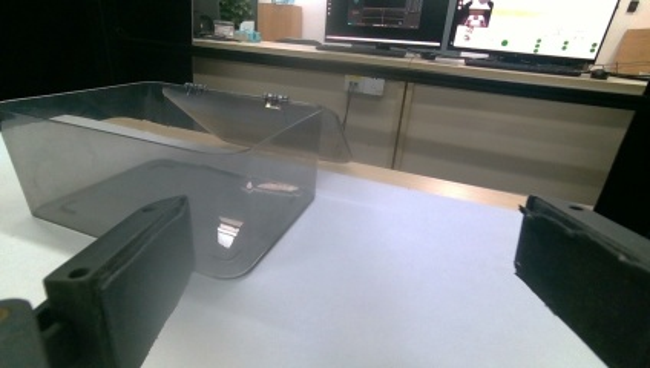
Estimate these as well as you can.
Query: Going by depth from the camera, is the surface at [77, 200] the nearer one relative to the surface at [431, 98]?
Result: Yep.
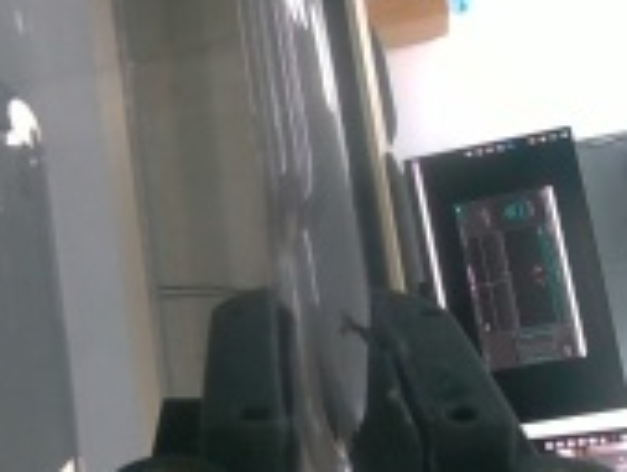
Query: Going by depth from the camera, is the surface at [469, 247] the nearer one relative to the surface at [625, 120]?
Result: Yep.
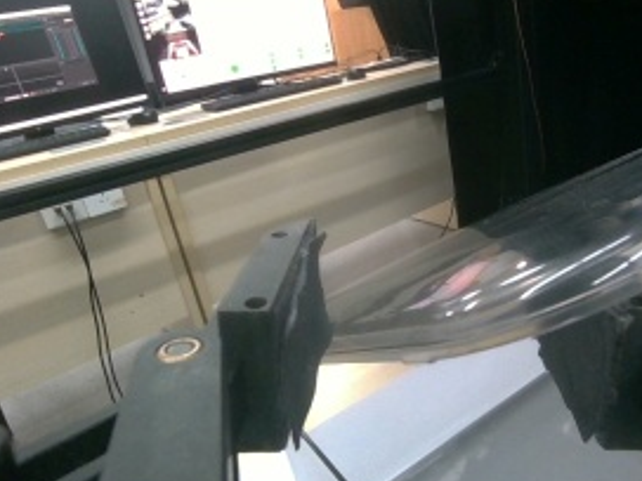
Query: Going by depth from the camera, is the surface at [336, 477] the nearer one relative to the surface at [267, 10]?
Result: Yep.
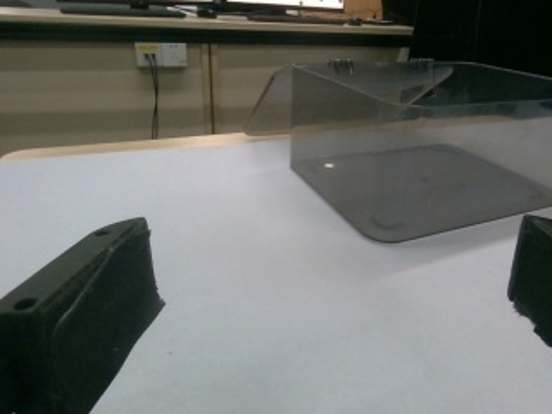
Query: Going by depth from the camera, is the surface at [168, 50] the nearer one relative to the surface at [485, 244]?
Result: Nope.
